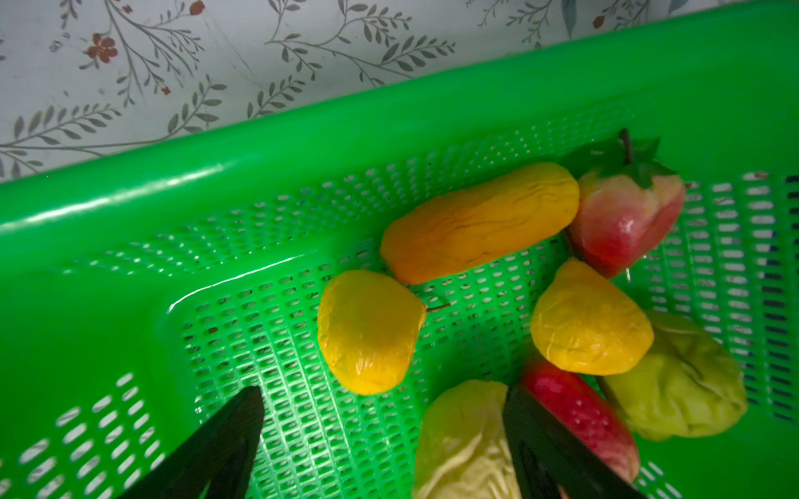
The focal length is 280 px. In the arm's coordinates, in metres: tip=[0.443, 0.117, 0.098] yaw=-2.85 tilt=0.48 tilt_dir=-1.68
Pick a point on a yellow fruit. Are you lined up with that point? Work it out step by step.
Yellow fruit: pixel (367, 333)
Going straight down, the gripper lands at: (368, 361)
Error right in the picture ≈ 0.000 m
Error up in the picture ≈ 0.010 m
Picture right, in the arm's axes = (cos(yaw), sin(yaw)) = (cos(-2.85), sin(-2.85)) = (-0.958, -0.287)
Picture up, in the arm's axes = (-sin(yaw), cos(yaw)) = (0.287, -0.958)
Move = error right · picture right + error up · picture up = 0.000 · (-0.958, -0.287) + 0.010 · (0.287, -0.958) = (0.003, -0.010) m
Goal = tip + move = (0.443, 0.117) + (0.003, -0.010) = (0.446, 0.107) m
Distance to move = √(0.003² + (-0.010)²) = 0.010 m
Lined up (within 0.02 m)? 0.010 < 0.02, so yes
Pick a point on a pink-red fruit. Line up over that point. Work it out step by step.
Pink-red fruit: pixel (626, 221)
Going straight down, the gripper lands at: (368, 361)
Error right in the picture ≈ 0.144 m
Error up in the picture ≈ 0.059 m
Picture right, in the arm's axes = (cos(yaw), sin(yaw)) = (cos(-2.85), sin(-2.85)) = (-0.958, -0.287)
Picture up, in the arm's axes = (-sin(yaw), cos(yaw)) = (0.287, -0.958)
Move = error right · picture right + error up · picture up = 0.144 · (-0.958, -0.287) + 0.059 · (0.287, -0.958) = (-0.121, -0.098) m
Goal = tip + move = (0.443, 0.117) + (-0.121, -0.098) = (0.322, 0.019) m
Distance to move = √((-0.121)² + (-0.098)²) = 0.156 m
Lined up to begin with (within 0.02 m)? 0.156 ≥ 0.02, so no
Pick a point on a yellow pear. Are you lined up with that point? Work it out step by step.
Yellow pear: pixel (588, 319)
Going straight down, the gripper lands at: (368, 361)
Error right in the picture ≈ 0.117 m
Error up in the picture ≈ 0.010 m
Picture right, in the arm's axes = (cos(yaw), sin(yaw)) = (cos(-2.85), sin(-2.85)) = (-0.958, -0.287)
Picture up, in the arm's axes = (-sin(yaw), cos(yaw)) = (0.287, -0.958)
Move = error right · picture right + error up · picture up = 0.117 · (-0.958, -0.287) + 0.010 · (0.287, -0.958) = (-0.109, -0.043) m
Goal = tip + move = (0.443, 0.117) + (-0.109, -0.043) = (0.334, 0.074) m
Distance to move = √((-0.109)² + (-0.043)²) = 0.117 m
Lined up (within 0.02 m)? 0.117 ≥ 0.02, so no
